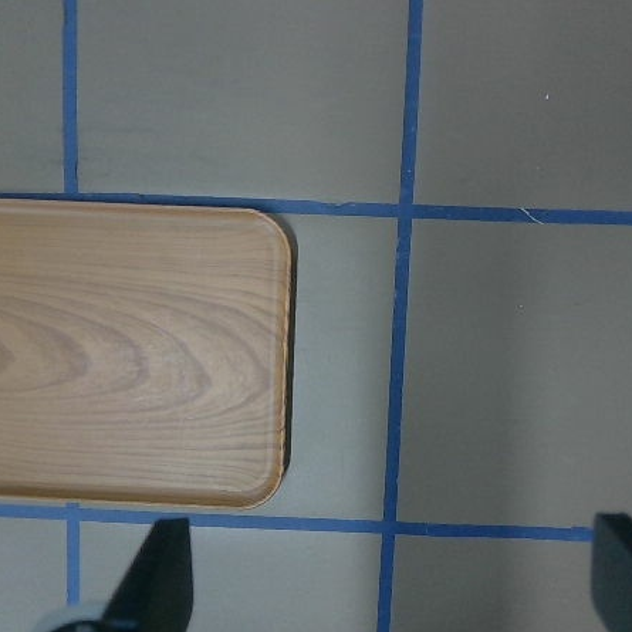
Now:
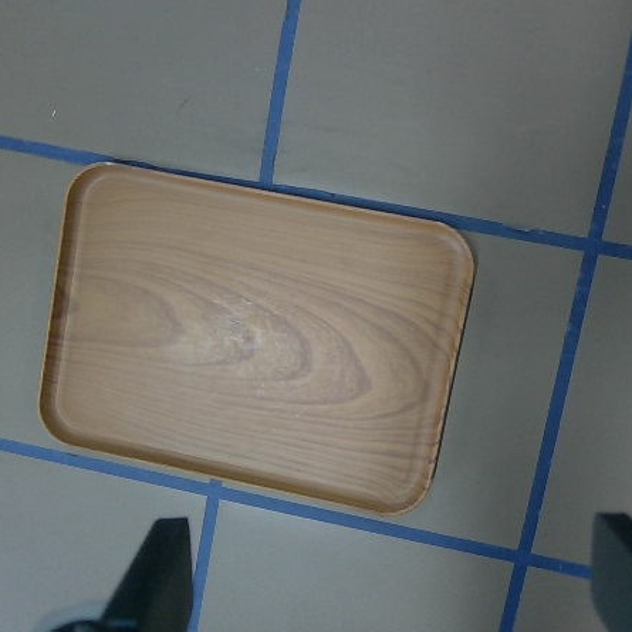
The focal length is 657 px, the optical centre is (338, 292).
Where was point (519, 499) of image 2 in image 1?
[375, 470]
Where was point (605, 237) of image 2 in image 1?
[416, 201]
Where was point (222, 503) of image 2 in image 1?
[83, 524]
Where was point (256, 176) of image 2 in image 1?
[61, 188]
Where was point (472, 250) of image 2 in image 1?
[287, 232]
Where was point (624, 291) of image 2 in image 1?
[442, 251]
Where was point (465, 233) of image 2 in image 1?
[278, 216]
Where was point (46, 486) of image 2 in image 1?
out of view
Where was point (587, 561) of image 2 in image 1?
[450, 521]
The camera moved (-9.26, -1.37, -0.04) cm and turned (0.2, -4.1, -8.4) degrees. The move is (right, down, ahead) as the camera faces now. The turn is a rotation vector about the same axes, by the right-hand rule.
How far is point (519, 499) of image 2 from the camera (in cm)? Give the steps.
In image 1: (375, 470)
Lens distortion: small
Without the rotation = (375, 470) rotated by (-0.2, 4.1, 8.4) degrees = (395, 480)
Disparity in x = 395 - 519 = -124 px
Pixels from centre = 395 - 338 = 57 px
Depth = (focal length * move right - pixels from centre * move ahead) / disparity = (657 * (-9.26) - 57 * (-0.04)) / (-124) = (-6083.82 - (-2.28)) / (-124) = -6081.54 / (-124) = 49.0 cm
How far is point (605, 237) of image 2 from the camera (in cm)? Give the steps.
In image 1: (416, 201)
Lens distortion: small
Without the rotation = (416, 201) rotated by (-0.2, 4.1, 8.4) degrees = (476, 218)
Disparity in x = 476 - 605 = -129 px
Pixels from centre = 476 - 338 = 138 px
Depth = (focal length * move right - pixels from centre * move ahead) / disparity = (657 * (-9.26) - 138 * (-0.04)) / (-129) = (-6083.82 - (-5.52)) / (-129) = -6078.3 / (-129) = 47.1 cm
